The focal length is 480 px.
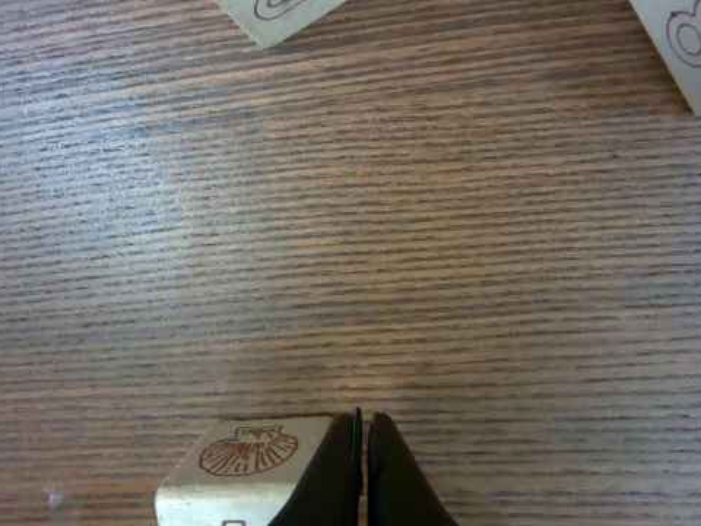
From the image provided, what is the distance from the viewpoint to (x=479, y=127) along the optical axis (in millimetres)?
100

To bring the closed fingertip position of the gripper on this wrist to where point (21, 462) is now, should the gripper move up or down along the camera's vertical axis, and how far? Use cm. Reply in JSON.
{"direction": "down", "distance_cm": 1.9}

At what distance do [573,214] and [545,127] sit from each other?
1.9 cm

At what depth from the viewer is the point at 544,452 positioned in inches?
4.33

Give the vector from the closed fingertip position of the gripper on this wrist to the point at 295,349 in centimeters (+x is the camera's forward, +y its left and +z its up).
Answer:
(1.9, 1.5, 1.4)

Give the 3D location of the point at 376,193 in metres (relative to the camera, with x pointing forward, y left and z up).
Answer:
(0.105, -0.006, 0.015)

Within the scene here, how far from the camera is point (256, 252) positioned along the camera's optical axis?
111mm

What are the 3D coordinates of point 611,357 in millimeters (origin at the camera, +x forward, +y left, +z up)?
(105, -59, -21)

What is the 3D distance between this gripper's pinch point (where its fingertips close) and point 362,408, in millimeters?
19

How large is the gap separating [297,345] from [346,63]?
65 millimetres

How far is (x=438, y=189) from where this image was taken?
0.340 ft

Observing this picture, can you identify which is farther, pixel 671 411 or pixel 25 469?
pixel 25 469

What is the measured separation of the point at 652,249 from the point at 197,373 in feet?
0.356

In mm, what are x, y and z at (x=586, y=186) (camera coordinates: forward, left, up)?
(99, -51, 16)

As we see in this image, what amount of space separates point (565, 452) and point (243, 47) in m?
0.118

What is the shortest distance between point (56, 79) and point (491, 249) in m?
0.107

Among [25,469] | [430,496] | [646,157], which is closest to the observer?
[430,496]

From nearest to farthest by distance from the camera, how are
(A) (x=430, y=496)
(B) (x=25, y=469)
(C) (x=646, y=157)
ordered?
(A) (x=430, y=496)
(C) (x=646, y=157)
(B) (x=25, y=469)

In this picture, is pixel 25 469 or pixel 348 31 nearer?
pixel 348 31

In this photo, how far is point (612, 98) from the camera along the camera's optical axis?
0.315 feet

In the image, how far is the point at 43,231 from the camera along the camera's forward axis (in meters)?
0.117

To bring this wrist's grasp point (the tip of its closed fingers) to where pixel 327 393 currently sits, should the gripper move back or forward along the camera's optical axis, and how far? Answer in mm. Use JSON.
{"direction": "forward", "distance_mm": 19}

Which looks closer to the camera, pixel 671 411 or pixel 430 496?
pixel 430 496

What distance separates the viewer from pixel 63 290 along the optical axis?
11.9cm

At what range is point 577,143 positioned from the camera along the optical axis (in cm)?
9.8

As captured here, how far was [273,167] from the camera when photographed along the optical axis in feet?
0.352

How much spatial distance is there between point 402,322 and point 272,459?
0.040 meters
